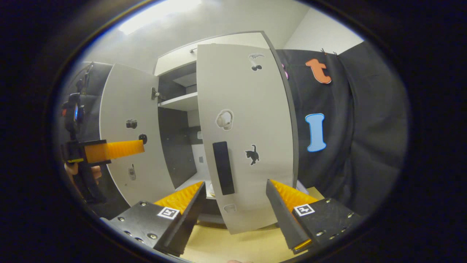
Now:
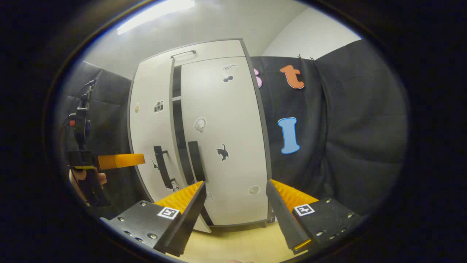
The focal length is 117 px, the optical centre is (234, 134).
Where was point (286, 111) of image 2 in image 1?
[314, 107]
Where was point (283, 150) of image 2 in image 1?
[309, 148]
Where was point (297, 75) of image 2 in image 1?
[323, 69]
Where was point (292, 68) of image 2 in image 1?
[318, 62]
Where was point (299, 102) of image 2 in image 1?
[327, 98]
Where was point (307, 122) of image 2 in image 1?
[334, 119]
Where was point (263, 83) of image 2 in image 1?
[289, 76]
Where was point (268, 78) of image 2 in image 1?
[294, 72]
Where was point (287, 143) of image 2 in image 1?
[314, 140]
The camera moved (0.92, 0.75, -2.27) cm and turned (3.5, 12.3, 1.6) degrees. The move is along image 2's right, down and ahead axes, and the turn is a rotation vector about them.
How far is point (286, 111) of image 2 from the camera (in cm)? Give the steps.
In image 1: (314, 107)
Lens distortion: too large to triangulate
Depth by eye: about 80.5 cm
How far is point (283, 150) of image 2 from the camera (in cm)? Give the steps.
In image 1: (309, 148)
Lens distortion: too large to triangulate
Depth by eye: about 83.1 cm
